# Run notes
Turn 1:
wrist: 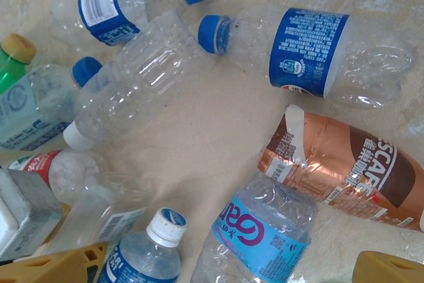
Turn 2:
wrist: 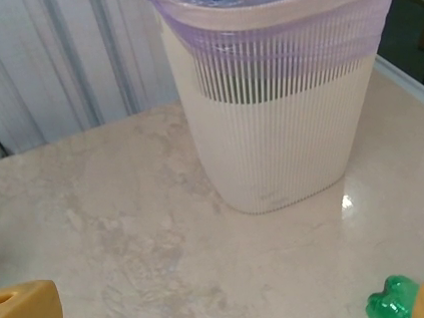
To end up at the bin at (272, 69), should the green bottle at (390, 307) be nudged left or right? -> Left
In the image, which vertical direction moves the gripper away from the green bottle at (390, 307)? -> Up
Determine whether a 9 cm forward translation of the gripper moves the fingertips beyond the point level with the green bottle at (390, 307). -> No
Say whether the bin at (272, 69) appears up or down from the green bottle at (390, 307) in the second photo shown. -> Up
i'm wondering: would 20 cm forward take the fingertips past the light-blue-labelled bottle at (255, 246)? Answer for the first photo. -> Yes
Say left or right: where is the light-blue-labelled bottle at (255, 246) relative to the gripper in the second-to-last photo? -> Right
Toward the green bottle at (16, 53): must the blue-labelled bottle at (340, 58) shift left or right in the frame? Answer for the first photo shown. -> Left
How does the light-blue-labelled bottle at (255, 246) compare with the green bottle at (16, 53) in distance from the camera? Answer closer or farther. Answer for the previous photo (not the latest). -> Closer
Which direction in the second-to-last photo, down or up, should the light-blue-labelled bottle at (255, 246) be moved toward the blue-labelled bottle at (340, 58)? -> Up
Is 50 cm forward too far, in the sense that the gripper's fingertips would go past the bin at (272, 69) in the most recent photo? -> Yes
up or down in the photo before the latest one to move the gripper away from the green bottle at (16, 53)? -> Down
